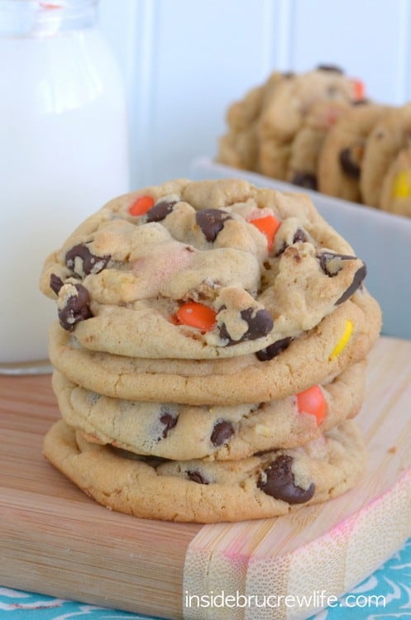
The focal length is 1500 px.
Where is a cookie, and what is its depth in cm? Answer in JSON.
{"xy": [227, 371], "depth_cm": 34.2}
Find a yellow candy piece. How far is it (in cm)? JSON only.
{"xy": [342, 341], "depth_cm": 35.0}
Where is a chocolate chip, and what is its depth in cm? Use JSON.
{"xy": [284, 482], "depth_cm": 34.9}
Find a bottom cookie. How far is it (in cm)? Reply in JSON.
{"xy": [210, 479], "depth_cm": 35.1}
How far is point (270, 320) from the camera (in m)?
0.334
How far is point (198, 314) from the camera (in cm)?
34.3
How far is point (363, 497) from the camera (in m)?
0.357
